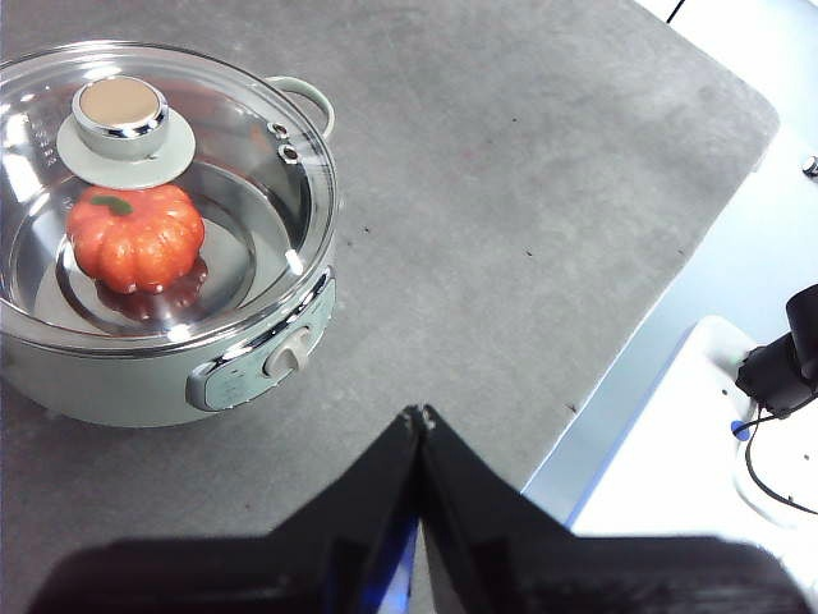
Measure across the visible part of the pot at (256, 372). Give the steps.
True size ≈ 25.7 cm
Edges: (169, 47), (169, 424)
Size in pixels = 424 - 47 = 377 px
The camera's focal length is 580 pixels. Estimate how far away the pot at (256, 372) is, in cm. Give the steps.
Depth = focal length · true size / size in pixels = 580 · 25.7 / 377 = 39.5 cm
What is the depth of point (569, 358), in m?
0.532
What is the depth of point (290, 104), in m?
0.414
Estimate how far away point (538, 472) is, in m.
0.473
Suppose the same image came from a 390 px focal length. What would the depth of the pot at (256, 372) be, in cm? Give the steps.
Depth = focal length · true size / size in pixels = 390 · 25.7 / 377 = 26.6 cm
